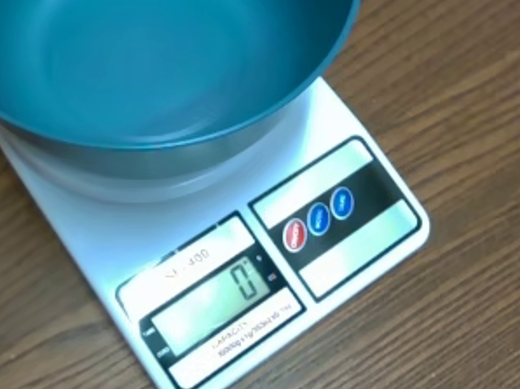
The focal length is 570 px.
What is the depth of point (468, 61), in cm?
32.1
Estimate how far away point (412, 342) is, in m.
0.271
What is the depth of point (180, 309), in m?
0.249
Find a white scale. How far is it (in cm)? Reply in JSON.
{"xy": [222, 253], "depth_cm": 25.7}
